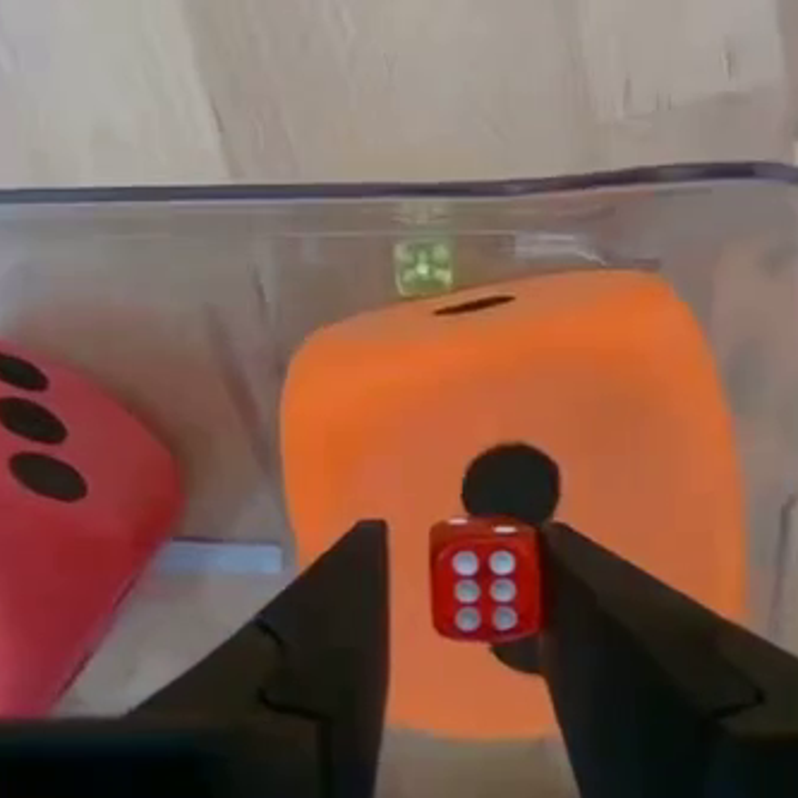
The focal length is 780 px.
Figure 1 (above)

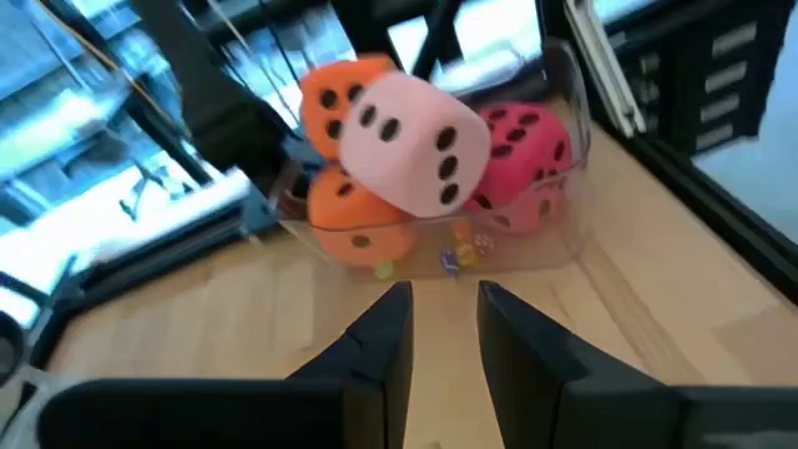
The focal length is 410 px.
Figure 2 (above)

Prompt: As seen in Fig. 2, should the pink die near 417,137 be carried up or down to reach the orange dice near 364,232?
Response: Down

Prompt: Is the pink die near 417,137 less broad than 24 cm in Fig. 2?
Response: Yes

